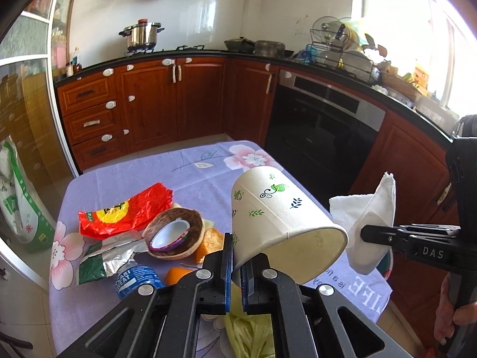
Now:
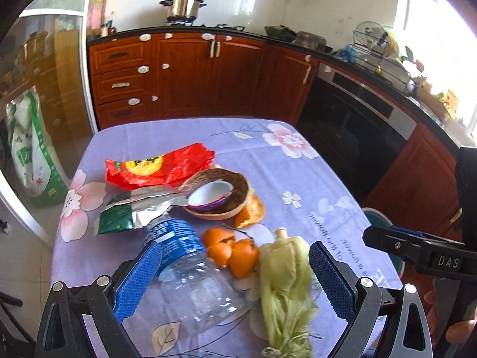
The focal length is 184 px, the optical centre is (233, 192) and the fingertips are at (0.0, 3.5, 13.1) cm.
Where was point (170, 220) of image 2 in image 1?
[133, 267]
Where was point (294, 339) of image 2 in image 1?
out of view
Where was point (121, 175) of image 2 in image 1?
[91, 228]
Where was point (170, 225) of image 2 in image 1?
[132, 272]
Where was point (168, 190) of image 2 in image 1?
[132, 237]
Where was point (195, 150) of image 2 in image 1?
[155, 190]
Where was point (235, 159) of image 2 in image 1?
[196, 192]
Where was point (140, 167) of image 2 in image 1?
[109, 215]
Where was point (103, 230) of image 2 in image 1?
[82, 281]
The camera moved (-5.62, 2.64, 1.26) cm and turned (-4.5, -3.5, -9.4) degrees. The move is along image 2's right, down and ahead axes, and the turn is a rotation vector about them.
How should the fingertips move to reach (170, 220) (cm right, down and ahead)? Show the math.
In image 1: (133, 267)
Lens distortion: too large to triangulate
Estimated depth ~ 18.8 cm
Right of the camera ~ -6.8 cm
Down from the camera ~ 3.0 cm
Offset = (right, down, depth) - fingertips = (-6.8, 3.0, 18.8) - (0.0, 3.5, 13.1) = (-6.8, -0.5, 5.7) cm
Between the fingers? no
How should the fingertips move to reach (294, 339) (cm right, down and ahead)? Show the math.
In image 1: out of view, so can't triangulate
Estimated depth ~ 14.4 cm
Right of the camera ~ 6.6 cm
Down from the camera ~ 15.9 cm
Offset = (right, down, depth) - fingertips = (6.6, 15.9, 14.4) - (0.0, 3.5, 13.1) = (6.6, 12.4, 1.3) cm
Between the fingers? no
